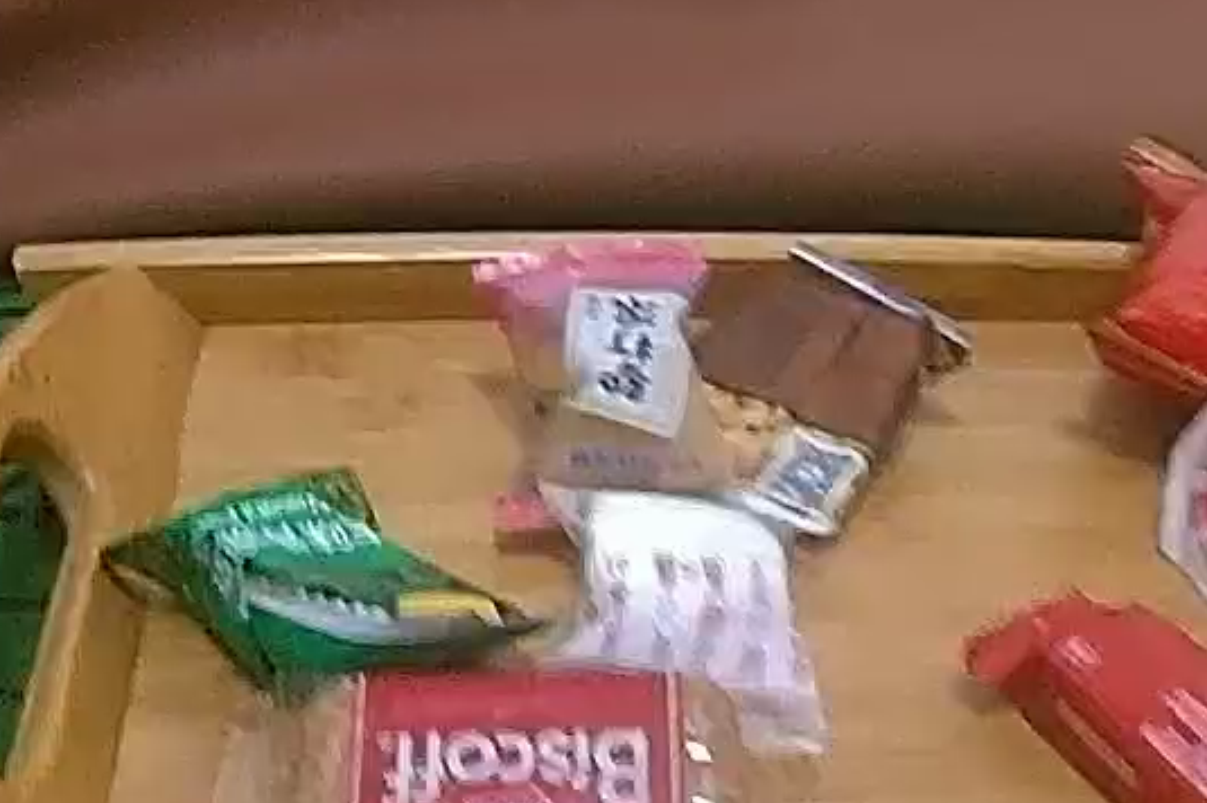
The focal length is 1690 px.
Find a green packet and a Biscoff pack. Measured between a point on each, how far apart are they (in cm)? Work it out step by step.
Green packet: pixel (305, 567), depth ≈ 25.8 cm
Biscoff pack: pixel (520, 792), depth ≈ 23.4 cm
Offset across the image ≈ 4.7 cm
Depth offset = 25.8 - 23.4 = 2.4 cm
Total distance = √(offset across the image² + depth offset²) = √(4.7² + 2.4²) = 5.3 cm
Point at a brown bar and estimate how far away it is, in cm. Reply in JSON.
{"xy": [824, 375], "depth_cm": 32.9}
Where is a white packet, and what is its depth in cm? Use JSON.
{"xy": [689, 589], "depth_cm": 26.3}
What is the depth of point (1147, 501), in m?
0.325
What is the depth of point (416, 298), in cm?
36.3
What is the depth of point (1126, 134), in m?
0.429
